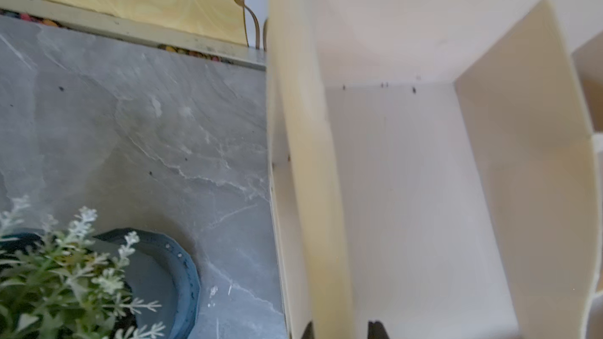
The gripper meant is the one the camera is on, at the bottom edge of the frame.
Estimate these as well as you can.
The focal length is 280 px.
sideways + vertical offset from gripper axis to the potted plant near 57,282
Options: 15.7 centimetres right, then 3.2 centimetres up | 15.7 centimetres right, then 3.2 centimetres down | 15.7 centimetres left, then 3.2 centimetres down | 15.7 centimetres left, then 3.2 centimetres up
15.7 centimetres left, then 3.2 centimetres down
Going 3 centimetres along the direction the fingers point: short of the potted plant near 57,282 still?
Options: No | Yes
Yes
